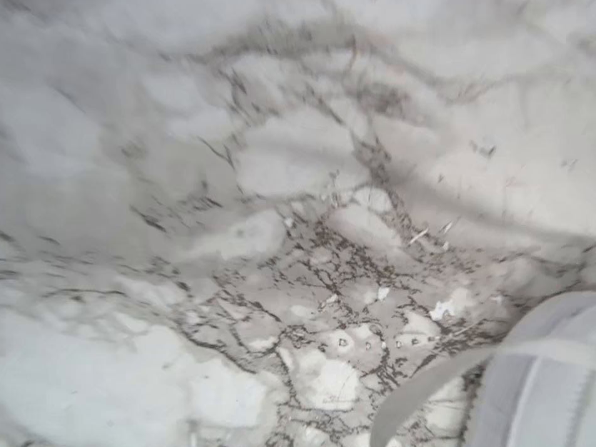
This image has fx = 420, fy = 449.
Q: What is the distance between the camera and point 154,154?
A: 19.9 cm
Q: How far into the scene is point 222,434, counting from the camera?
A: 18.3 cm
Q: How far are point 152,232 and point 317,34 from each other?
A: 11.4 cm
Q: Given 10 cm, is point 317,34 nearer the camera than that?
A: no
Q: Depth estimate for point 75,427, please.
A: 18.4 cm
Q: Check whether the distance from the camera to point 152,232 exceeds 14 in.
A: no
